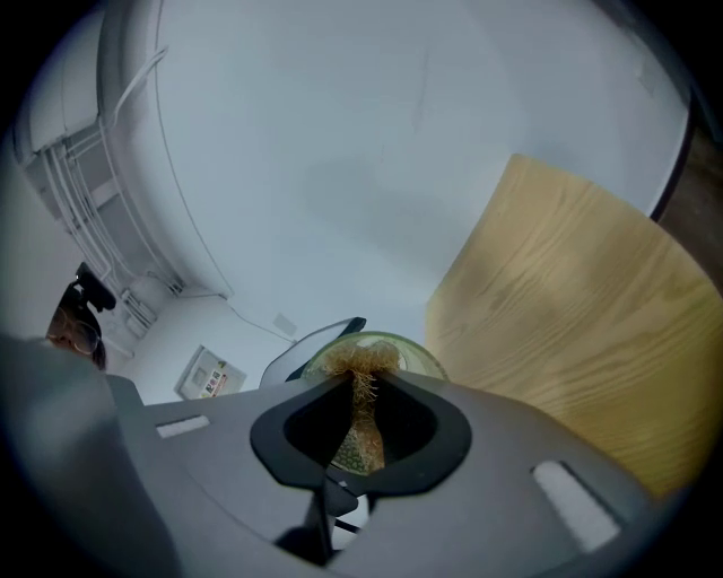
Looking through the camera, the point at (x=346, y=315) is about 95.2 cm away.
The camera sees the point at (x=394, y=130) at a depth of 31.2 cm.
The point at (x=217, y=296) and the point at (x=343, y=155) sit about 163.9 cm from each other.
Looking through the camera, the point at (x=343, y=155) is about 38.3 cm away.
The range from the camera to the point at (x=270, y=282) is 94.3 cm.
Relative to the camera, the point at (x=238, y=191) sits at a depth of 53.5 cm.
